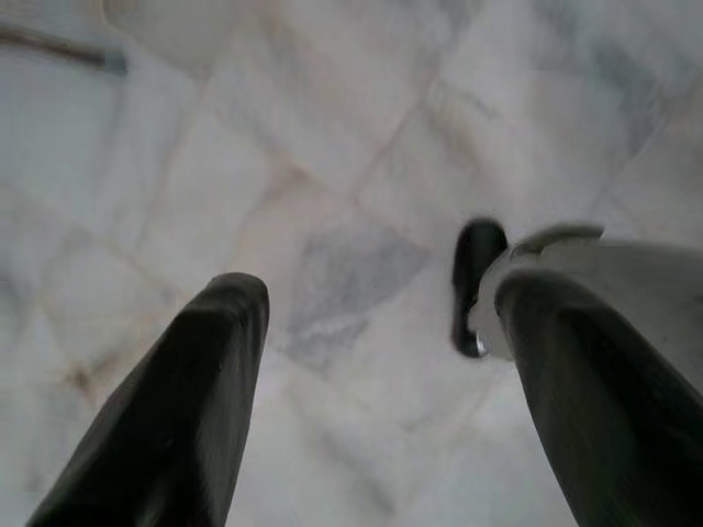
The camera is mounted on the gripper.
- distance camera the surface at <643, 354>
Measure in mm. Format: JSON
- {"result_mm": 65}
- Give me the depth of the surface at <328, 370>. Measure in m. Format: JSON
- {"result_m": 0.676}
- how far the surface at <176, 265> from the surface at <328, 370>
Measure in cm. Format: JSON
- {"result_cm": 28.8}
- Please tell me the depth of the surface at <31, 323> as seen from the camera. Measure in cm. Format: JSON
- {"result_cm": 72.7}
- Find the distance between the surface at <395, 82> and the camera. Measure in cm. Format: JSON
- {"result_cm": 62.6}
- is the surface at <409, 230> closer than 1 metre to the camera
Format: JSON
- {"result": true}
